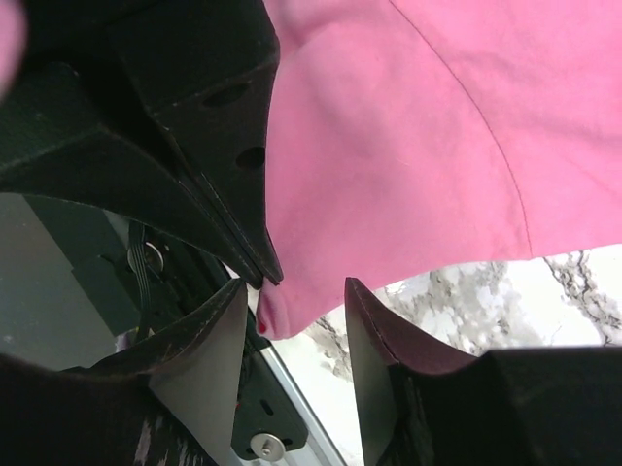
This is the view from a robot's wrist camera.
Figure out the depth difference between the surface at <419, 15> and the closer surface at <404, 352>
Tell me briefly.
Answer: Around 12.0cm deeper.
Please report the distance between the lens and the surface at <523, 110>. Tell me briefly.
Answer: About 19.8cm.
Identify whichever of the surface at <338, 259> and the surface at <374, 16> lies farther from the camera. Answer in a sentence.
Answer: The farther one is the surface at <338, 259>.
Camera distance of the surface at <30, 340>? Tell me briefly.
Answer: Close to 35.2cm.
